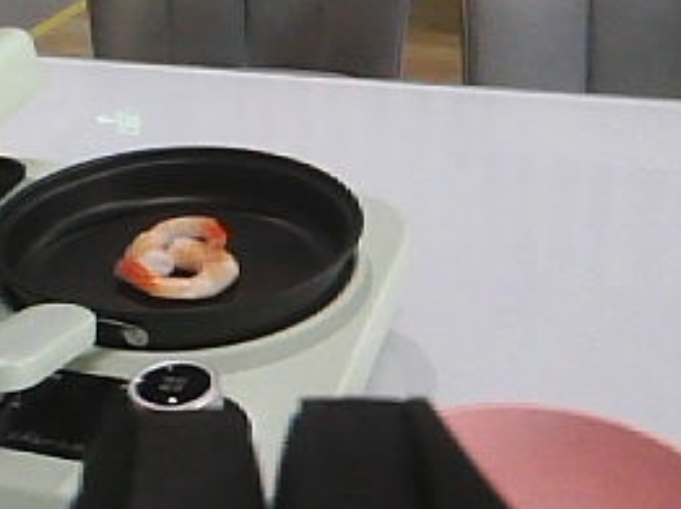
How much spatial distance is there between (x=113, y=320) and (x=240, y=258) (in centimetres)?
9.7

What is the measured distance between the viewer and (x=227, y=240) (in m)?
0.589

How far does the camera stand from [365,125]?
867mm

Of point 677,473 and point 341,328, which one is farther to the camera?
point 341,328

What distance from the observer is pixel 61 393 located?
46.5 cm

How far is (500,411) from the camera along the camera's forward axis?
46.2 centimetres

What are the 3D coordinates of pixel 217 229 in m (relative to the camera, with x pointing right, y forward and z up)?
(-0.054, 0.557, 0.011)

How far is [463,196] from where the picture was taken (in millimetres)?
768

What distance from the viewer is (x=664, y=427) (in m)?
0.558

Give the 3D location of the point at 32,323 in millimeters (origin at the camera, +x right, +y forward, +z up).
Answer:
(-107, 442, -24)

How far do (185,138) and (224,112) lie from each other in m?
0.056

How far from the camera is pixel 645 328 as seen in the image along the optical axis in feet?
2.068

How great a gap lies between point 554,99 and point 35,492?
0.585 metres

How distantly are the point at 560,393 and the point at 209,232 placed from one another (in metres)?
0.170

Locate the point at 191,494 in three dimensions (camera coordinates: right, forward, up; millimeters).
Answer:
(-11, 99, -18)

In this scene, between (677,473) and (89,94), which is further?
(89,94)

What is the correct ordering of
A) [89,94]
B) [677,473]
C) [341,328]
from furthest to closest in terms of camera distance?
[89,94] → [341,328] → [677,473]

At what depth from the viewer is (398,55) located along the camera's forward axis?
5.891 feet

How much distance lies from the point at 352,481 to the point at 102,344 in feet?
1.324

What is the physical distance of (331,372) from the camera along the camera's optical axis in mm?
484

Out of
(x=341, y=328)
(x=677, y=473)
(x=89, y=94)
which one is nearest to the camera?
(x=677, y=473)

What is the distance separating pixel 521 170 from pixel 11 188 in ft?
1.061
